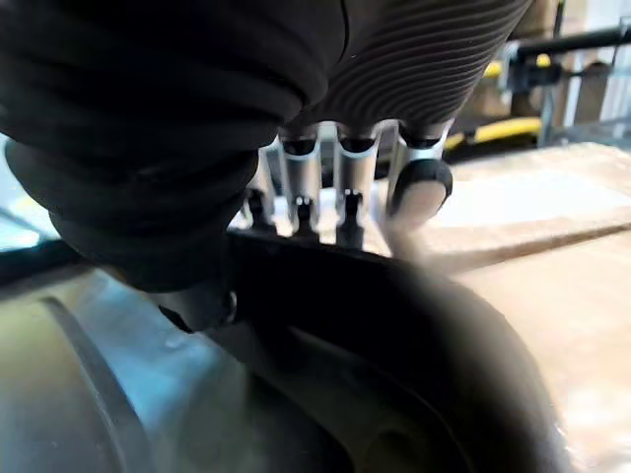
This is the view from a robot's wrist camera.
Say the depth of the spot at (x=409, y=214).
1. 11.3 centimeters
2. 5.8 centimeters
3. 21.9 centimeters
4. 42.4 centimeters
1.
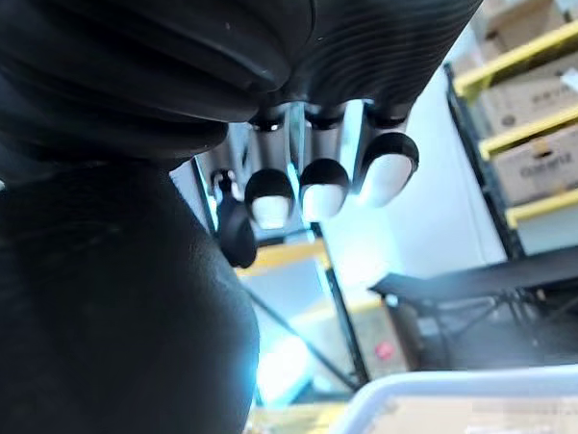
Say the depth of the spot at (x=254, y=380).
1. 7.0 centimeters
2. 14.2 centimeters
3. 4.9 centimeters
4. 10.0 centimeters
1.
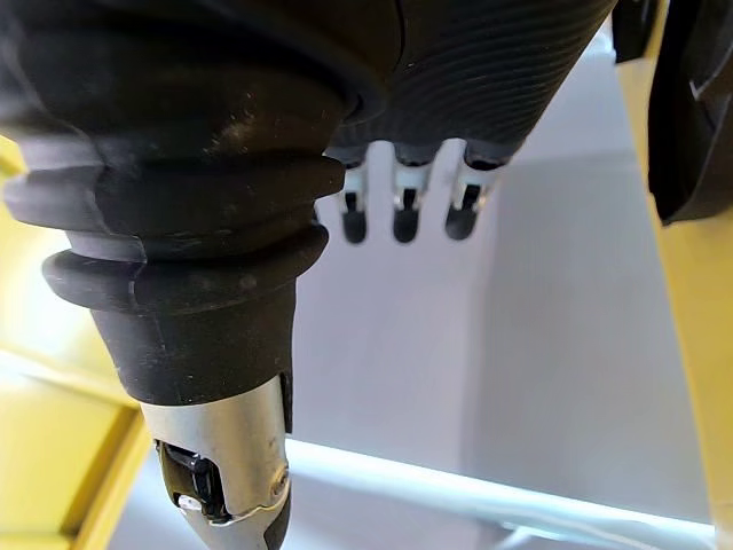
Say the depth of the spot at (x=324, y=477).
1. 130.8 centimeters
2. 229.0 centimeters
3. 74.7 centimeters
3.
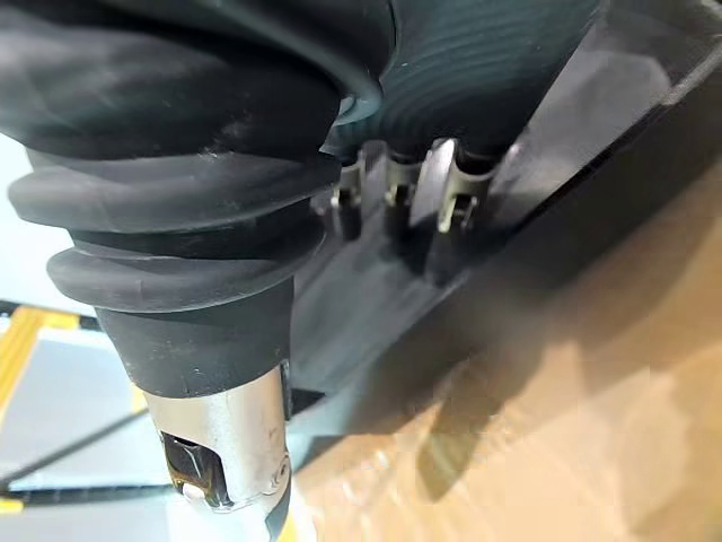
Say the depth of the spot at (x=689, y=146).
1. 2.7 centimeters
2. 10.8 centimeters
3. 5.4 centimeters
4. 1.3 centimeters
2.
